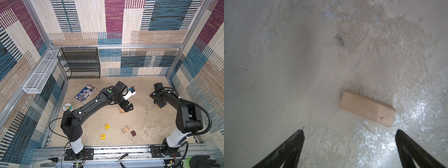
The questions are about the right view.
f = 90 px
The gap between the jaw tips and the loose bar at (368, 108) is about 0.048 metres.
